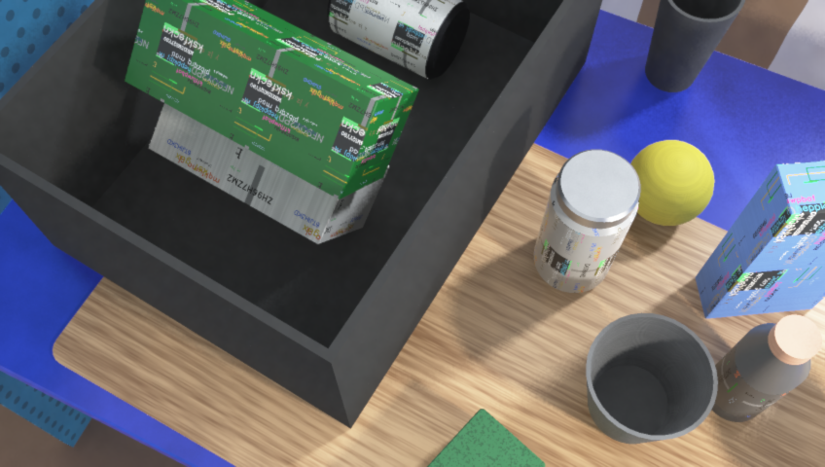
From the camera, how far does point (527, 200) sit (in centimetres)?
77.7

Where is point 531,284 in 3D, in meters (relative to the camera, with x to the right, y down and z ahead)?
(0.098, 0.042, 0.744)

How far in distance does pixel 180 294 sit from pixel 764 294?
434mm

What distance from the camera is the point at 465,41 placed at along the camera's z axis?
847 millimetres

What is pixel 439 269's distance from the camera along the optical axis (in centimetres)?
69.9

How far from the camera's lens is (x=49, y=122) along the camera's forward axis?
2.198 ft

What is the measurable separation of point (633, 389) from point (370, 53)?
385mm

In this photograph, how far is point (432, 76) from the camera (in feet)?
2.628

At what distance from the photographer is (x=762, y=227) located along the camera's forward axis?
0.605 metres

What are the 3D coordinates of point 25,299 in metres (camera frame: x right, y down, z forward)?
(-0.319, 0.054, 0.744)

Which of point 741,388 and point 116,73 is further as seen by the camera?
point 116,73

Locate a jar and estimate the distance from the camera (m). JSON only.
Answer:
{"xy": [586, 220], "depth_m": 0.624}

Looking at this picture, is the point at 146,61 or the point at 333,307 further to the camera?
the point at 333,307

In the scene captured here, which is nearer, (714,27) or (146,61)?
(146,61)

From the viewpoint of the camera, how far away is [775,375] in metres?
0.602

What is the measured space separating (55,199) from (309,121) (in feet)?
0.575

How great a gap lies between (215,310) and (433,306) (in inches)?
7.82

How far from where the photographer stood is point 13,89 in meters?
0.626

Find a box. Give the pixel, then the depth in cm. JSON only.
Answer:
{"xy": [771, 248], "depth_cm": 60.6}
